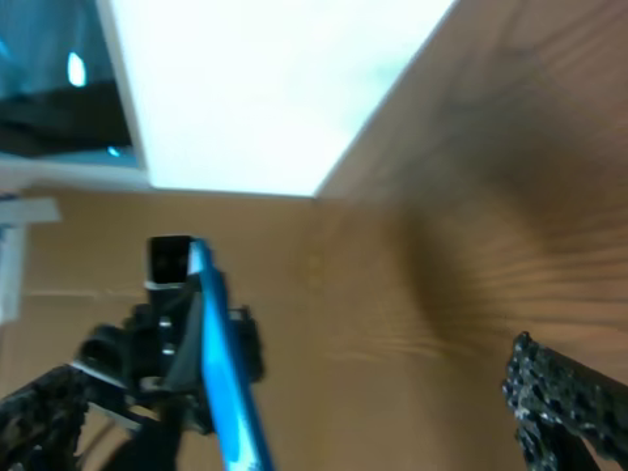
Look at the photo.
For this image, determine the depth of the spot at x=556, y=148. In cm, please.
Answer: about 31.8 centimeters
what depth is the spot at x=377, y=81 at
In cm, please.
Answer: about 56.5 centimeters
What distance separates the spot at x=157, y=58 from the camera, in cm?
Answer: about 50.8 centimeters
Compared with the spot at x=482, y=39, is the spot at x=268, y=106 farther from the camera? Return a boolean.
Answer: true
How far from the spot at x=377, y=81 is the spot at x=556, y=148, in cm?
Answer: about 29.8 centimeters
Which has the larger depth value, the spot at x=187, y=309 or the spot at x=377, y=237?
Answer: the spot at x=377, y=237
